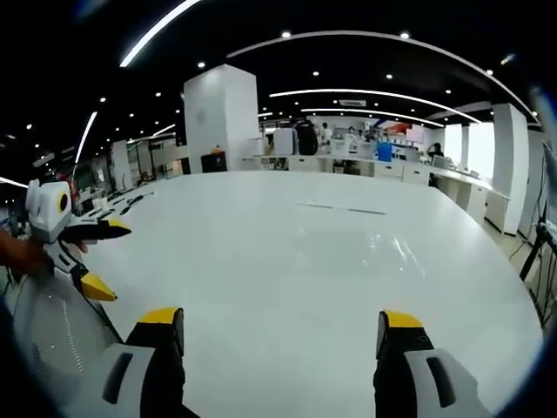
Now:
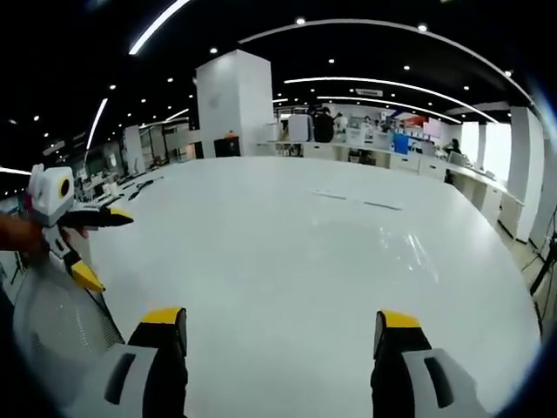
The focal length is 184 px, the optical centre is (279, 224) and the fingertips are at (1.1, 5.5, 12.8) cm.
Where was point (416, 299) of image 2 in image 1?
[407, 296]
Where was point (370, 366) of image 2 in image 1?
[371, 367]
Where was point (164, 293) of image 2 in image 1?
[161, 301]
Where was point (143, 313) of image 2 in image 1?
[140, 316]
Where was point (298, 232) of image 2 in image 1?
[288, 241]
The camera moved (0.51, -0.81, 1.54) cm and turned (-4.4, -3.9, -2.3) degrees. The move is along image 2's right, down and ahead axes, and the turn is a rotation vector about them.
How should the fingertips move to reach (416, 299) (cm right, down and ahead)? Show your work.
Same point in image 1: (407, 296)
Lens distortion: too large to triangulate
Depth ≈ 19.9 cm
Right of the camera ≈ 20.2 cm
Down from the camera ≈ 11.1 cm
Offset = (right, down, depth) - fingertips = (20.2, 11.1, 19.9) - (1.1, 5.5, 12.8) = (19.1, 5.6, 7.1) cm
Would closing now pinch that exact spot? no
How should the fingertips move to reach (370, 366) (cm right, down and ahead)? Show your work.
Same point in image 1: (371, 367)
Lens distortion: too large to triangulate
Depth ≈ 13.4 cm
Right of the camera ≈ 9.7 cm
Down from the camera ≈ 15.1 cm
Offset = (right, down, depth) - fingertips = (9.7, 15.1, 13.4) - (1.1, 5.5, 12.8) = (8.6, 9.6, 0.6) cm
Would closing now pinch that exact spot? no
